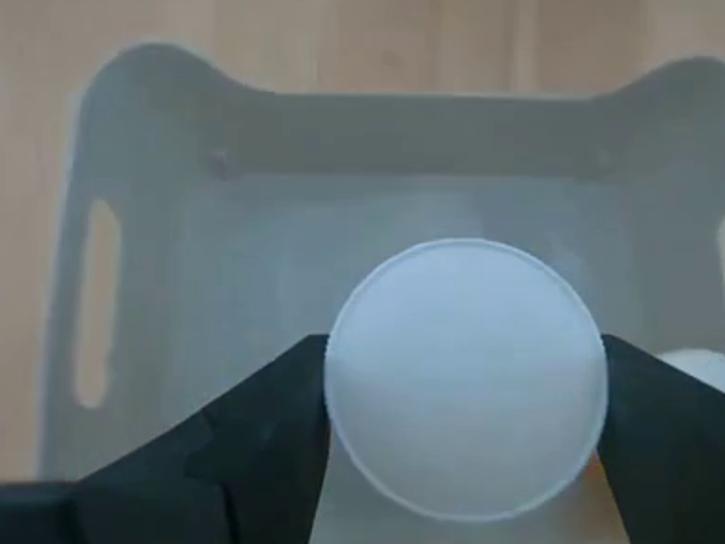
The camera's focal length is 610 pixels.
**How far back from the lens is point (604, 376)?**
92 mm.

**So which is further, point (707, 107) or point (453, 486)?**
Point (707, 107).

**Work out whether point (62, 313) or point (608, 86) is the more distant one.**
Point (608, 86).

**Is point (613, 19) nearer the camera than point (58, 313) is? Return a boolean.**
False

